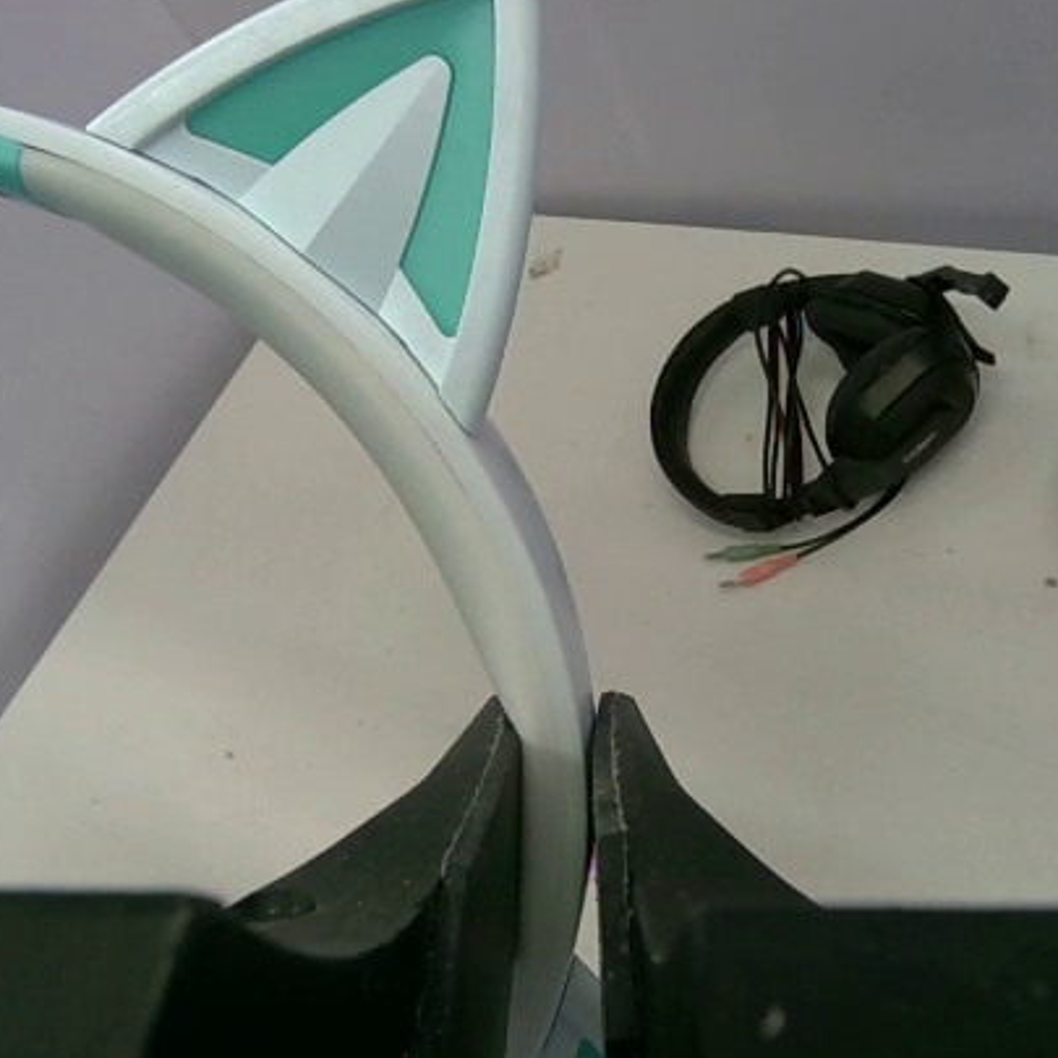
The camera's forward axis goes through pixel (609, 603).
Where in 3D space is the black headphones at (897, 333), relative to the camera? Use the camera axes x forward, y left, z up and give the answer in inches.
(21.6, -6.1, 5.7)
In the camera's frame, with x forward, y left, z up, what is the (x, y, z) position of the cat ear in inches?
(4.4, 1.1, 2.1)
